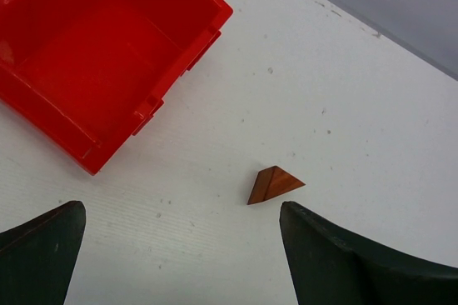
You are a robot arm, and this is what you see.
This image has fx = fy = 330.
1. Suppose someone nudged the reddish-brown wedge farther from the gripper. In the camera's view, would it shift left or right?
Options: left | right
right
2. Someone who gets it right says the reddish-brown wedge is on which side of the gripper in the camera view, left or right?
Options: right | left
right
